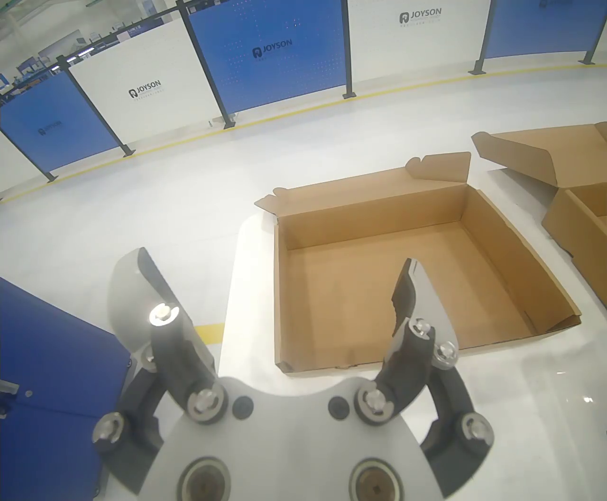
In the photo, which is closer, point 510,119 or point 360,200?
point 360,200

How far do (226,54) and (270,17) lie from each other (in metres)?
0.57

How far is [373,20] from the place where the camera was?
213.7cm

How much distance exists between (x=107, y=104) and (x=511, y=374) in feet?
13.24

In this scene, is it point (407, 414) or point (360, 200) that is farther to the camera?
point (360, 200)

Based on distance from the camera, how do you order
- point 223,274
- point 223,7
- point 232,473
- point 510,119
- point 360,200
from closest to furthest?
point 232,473, point 360,200, point 223,274, point 510,119, point 223,7

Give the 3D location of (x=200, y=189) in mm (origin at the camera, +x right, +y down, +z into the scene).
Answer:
(-855, -560, 2054)

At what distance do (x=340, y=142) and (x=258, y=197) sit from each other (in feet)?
3.14

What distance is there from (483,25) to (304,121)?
215.8 cm

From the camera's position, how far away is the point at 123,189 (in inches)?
95.19

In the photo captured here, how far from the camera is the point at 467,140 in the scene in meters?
1.72

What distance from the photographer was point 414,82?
2.60 m

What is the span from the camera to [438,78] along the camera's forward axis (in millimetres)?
2560

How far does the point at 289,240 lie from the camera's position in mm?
405

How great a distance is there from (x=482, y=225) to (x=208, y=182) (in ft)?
7.10

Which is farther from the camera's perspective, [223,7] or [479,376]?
[223,7]

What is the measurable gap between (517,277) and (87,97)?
13.395ft

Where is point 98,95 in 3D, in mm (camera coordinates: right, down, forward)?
(-2382, -1888, 2555)

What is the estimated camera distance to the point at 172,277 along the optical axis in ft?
4.68

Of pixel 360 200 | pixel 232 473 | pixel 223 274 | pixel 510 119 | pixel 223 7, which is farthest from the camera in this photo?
pixel 223 7

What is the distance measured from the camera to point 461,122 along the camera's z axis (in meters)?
1.89

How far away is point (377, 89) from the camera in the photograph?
2.69 metres

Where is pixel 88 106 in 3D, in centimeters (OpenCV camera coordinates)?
(-257.6, -180.6, 262.5)
